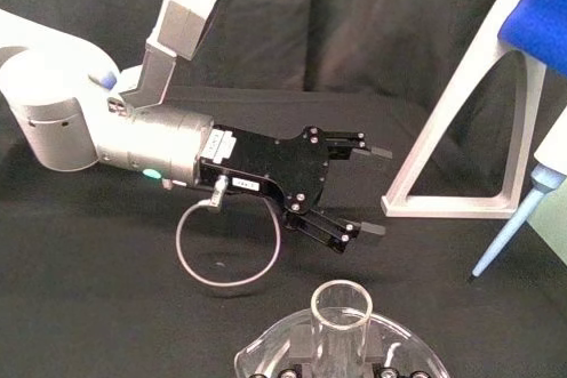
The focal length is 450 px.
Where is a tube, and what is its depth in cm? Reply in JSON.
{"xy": [340, 303], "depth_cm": 14.4}
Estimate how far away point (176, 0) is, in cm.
23.2
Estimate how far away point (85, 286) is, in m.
0.374
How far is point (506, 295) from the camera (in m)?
0.428
